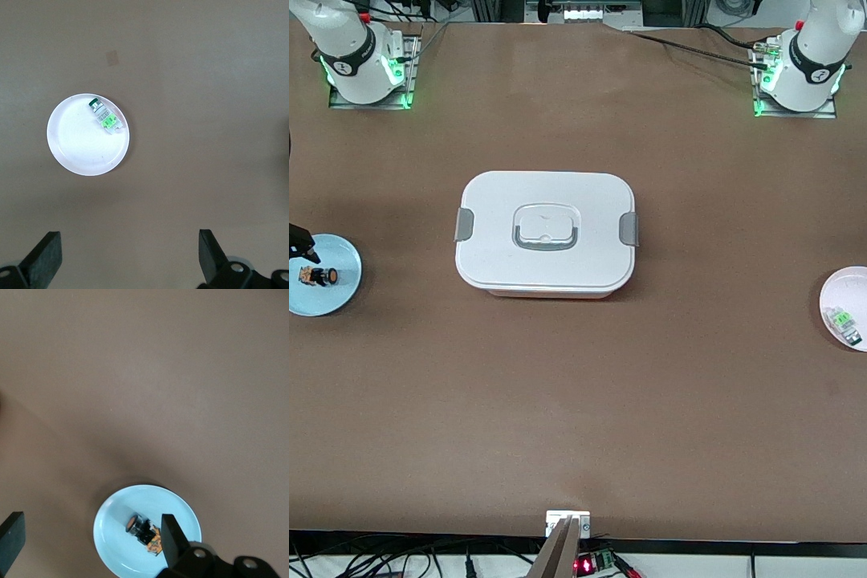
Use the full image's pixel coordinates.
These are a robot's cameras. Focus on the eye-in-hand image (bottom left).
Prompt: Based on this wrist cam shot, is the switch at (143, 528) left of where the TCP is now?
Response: no

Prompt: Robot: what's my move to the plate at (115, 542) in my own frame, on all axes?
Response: right by 22 mm, down by 168 mm and forward by 244 mm

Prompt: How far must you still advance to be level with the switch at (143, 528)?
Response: 217 mm

